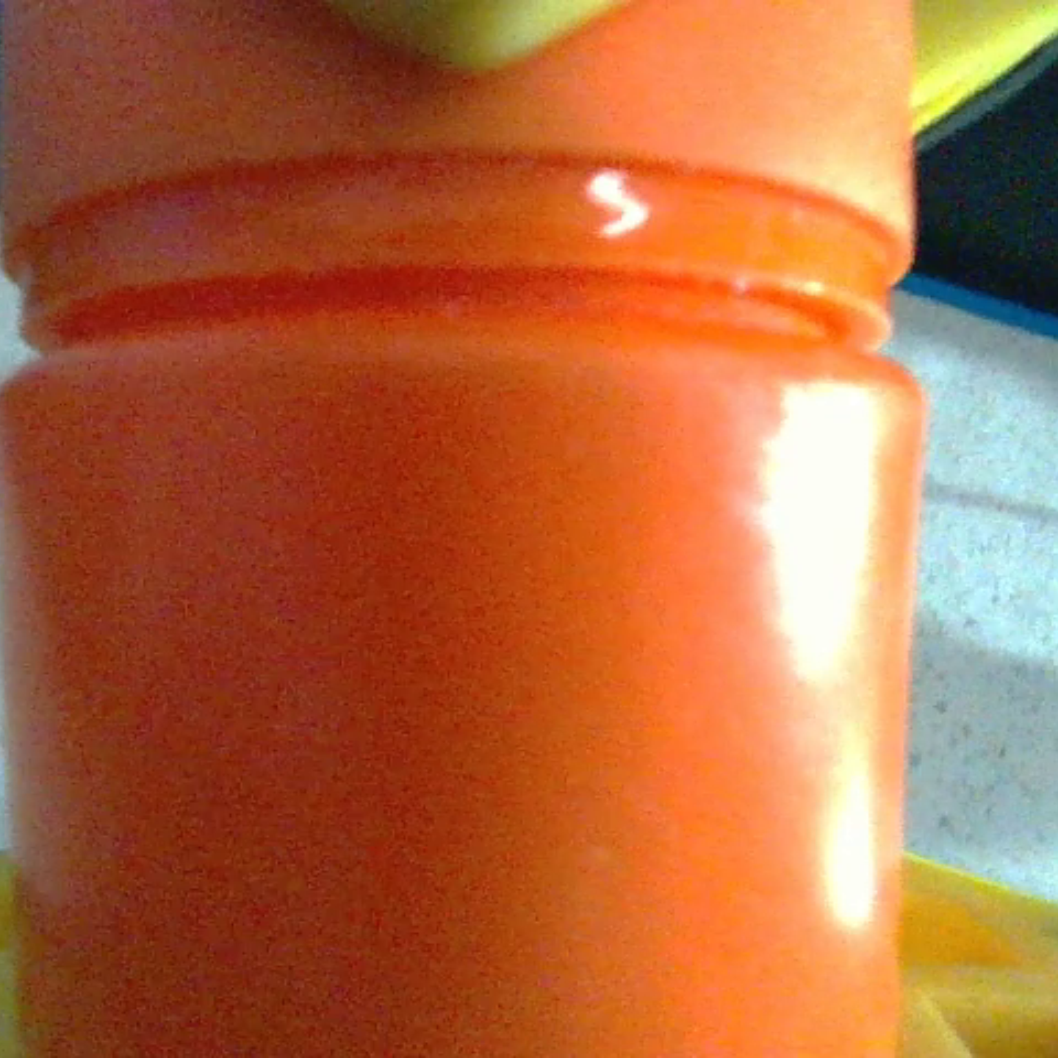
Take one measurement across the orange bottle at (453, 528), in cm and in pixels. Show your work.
Actual span ≈ 5.5 cm
Edge pixels: (1, 528), (913, 528)
Span in the image = 913 − 1 = 912 px
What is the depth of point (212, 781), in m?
0.04
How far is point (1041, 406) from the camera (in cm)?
44.9
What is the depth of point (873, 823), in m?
0.05
